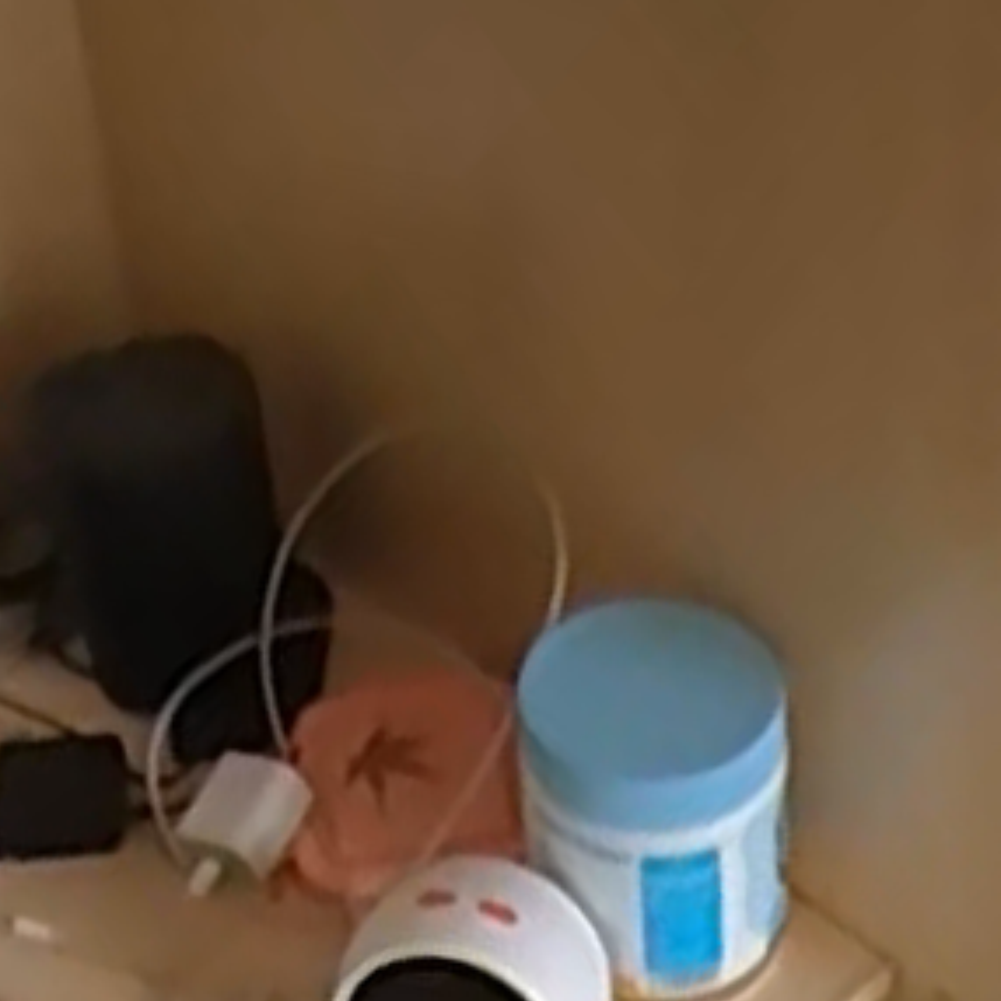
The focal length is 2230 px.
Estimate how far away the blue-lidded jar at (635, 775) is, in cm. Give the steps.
Opposite edges: (653, 596), (653, 1000)
Real size: about 14.7 cm
Size in pixels = 1000 - 596 = 404 px
Distance = focal length * real size / size in pixels = 2230 * 14.7 / 404 = 81.1 cm
